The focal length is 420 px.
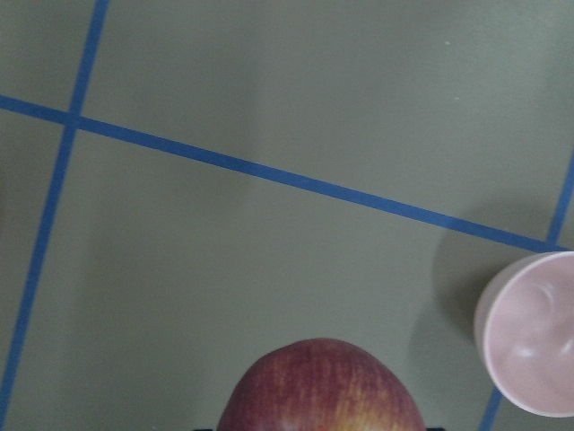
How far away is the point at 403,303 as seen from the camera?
34.6 cm

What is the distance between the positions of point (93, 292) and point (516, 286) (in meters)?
0.343

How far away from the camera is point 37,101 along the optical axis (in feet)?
1.073

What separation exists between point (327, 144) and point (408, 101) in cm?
7.2

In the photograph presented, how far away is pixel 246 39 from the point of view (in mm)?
325

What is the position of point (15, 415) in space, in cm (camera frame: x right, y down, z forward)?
(-23.0, 16.8, 35.0)

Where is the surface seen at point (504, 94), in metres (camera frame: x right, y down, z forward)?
(0.174, -0.098, 0.332)

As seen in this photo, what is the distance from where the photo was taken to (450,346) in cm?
34.9

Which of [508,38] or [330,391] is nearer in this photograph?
[330,391]

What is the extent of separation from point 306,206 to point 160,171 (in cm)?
12.0

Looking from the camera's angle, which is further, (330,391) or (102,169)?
(102,169)

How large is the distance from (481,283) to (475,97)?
151 mm

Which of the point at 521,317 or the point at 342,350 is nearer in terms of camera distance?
the point at 342,350

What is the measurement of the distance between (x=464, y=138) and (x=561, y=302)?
0.158 metres

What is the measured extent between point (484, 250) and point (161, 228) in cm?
26.6

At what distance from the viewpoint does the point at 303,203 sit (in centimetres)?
33.7

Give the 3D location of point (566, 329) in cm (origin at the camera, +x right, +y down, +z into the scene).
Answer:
(23.7, 9.5, 35.1)

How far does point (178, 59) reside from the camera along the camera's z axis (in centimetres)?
32.6

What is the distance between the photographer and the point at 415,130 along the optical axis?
1.093 ft

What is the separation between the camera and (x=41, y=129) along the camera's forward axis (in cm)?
32.9

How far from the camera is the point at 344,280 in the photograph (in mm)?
343
